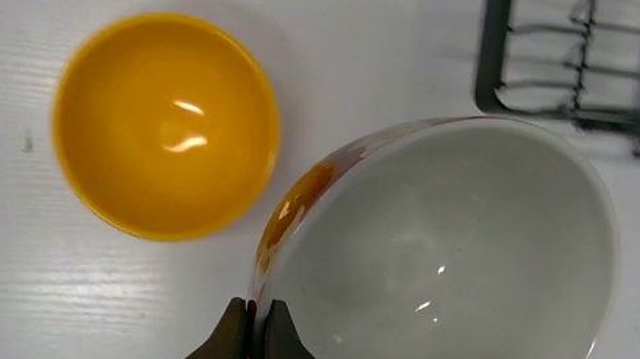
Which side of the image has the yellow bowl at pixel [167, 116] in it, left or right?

left

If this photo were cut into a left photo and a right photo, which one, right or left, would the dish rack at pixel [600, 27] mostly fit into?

right

